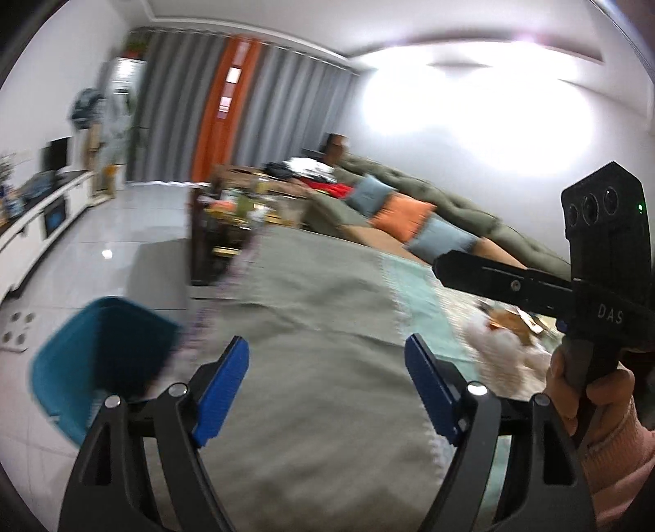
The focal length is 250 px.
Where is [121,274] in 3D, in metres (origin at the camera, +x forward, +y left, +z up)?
(1.145, 1.257, -0.013)

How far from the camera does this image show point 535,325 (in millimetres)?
423

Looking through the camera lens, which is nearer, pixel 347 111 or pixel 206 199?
pixel 206 199

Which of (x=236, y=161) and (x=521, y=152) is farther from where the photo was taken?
(x=236, y=161)

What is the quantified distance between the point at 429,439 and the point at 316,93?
393.7 cm

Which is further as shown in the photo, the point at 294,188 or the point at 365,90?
the point at 365,90

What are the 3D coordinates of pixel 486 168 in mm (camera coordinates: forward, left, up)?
(1671, -1312, 861)

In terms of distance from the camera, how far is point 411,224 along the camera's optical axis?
5.981ft

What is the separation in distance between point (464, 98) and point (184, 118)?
10.632 ft

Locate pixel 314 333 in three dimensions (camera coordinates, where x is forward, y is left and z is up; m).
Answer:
(0.242, 0.014, -0.060)

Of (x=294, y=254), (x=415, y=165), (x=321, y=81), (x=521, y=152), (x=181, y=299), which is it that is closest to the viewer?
(x=294, y=254)

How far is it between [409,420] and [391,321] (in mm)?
138

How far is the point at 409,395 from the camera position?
0.208 meters

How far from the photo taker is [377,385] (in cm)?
20.7

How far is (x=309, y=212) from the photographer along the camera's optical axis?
2.262 meters

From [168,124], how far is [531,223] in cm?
396.7

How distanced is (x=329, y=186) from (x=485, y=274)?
2.680m

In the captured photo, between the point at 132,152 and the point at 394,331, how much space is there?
3.580 meters

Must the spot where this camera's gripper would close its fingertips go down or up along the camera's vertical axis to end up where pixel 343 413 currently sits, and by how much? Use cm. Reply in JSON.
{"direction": "down", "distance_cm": 7.4}

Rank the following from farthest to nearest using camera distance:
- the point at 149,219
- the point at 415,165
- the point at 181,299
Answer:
the point at 415,165, the point at 149,219, the point at 181,299

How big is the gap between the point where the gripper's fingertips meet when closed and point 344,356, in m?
0.105

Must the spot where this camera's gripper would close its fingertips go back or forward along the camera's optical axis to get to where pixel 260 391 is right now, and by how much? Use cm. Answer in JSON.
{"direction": "forward", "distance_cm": 3.5}

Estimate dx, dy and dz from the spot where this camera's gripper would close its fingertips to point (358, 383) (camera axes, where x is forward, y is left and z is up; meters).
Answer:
(0.073, -0.026, -0.061)

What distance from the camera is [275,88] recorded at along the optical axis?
2720 millimetres

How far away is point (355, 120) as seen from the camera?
10.352ft

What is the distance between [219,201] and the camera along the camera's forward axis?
1.241 meters

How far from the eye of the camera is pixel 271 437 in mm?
136
